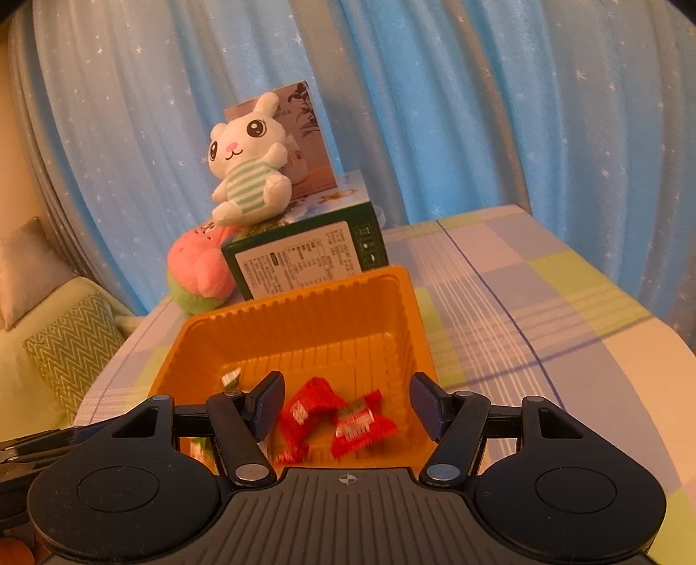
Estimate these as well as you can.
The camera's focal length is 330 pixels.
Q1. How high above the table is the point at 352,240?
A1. 0.084m

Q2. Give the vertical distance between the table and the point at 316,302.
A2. 0.059m

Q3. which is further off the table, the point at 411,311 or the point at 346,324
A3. the point at 411,311

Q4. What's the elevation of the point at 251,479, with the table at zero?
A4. 0.181m

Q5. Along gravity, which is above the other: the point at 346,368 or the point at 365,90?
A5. the point at 365,90

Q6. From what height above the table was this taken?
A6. 0.232m

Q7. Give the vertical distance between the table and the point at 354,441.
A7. 0.031m

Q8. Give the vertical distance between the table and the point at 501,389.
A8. 0.000m

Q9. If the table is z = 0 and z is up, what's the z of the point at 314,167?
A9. 0.166m

